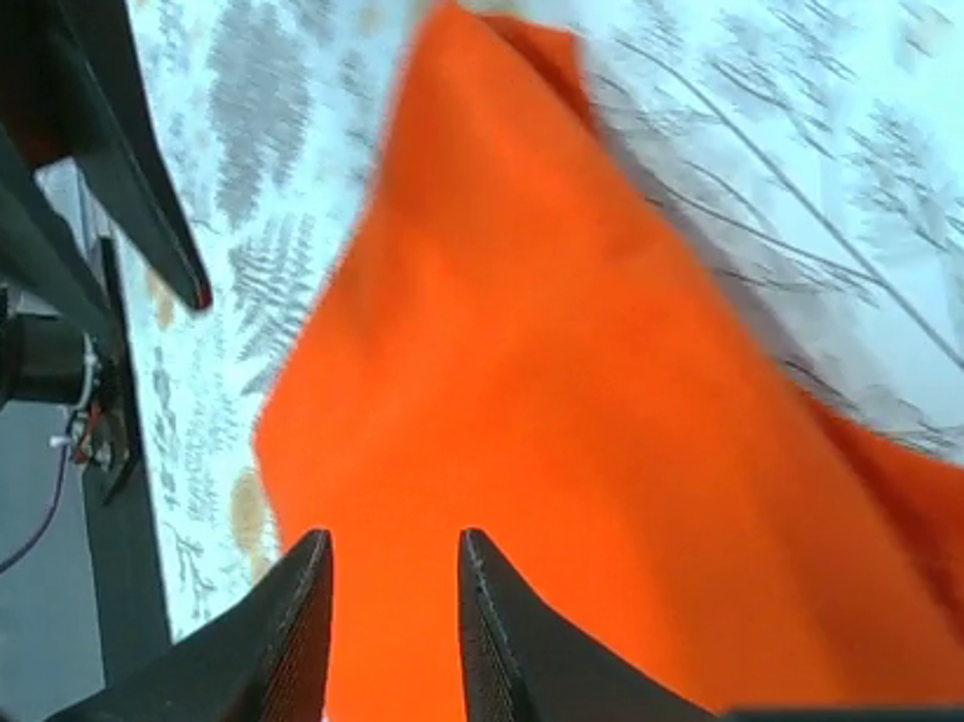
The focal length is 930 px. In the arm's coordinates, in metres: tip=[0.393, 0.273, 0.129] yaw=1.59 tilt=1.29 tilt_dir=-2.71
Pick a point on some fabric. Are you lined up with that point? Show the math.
Fabric: pixel (758, 552)
Going straight down, the gripper lands at: (709, 562)
Error right in the picture ≈ 0.013 m
Error up in the picture ≈ 0.002 m
Picture right, in the arm's axes = (cos(yaw), sin(yaw)) = (cos(1.59), sin(1.59)) = (-0.019, 1.000)
Picture up, in the arm's axes = (-sin(yaw), cos(yaw)) = (-1.000, -0.019)
Move = error right * picture right + error up * picture up = 0.013 * (-0.019, 1.000) + 0.002 * (-1.000, -0.019) = (-0.002, 0.013) m
New position = tip + move = (0.393, 0.273) + (-0.002, 0.013) = (0.391, 0.286) m
Distance to move = sqrt((-0.002)^2 + 0.013^2) = 0.013 m
Lined up (within 0.02 m)? 0.013 < 0.02, so yes
